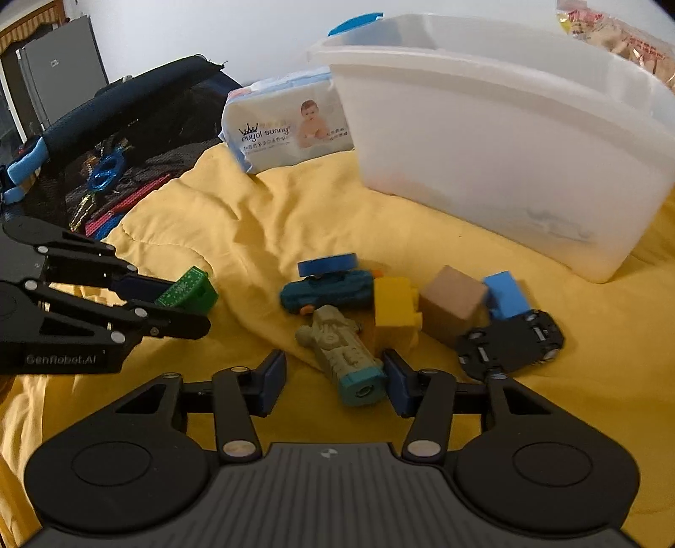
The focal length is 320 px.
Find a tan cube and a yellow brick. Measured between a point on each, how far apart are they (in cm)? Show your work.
Tan cube: pixel (452, 304), depth ≈ 15.5 cm
Yellow brick: pixel (395, 302), depth ≈ 15.7 cm
Offset in the image plane ≈ 3.0 cm
Depth offset = 15.7 - 15.5 = 0.2 cm
Straight-line distance = sqrt(offset in the image plane^2 + depth offset^2) = sqrt(3.0^2 + 0.2^2) = 3.0 cm
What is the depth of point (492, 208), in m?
0.206
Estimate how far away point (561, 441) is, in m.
0.049
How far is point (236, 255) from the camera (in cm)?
23.4
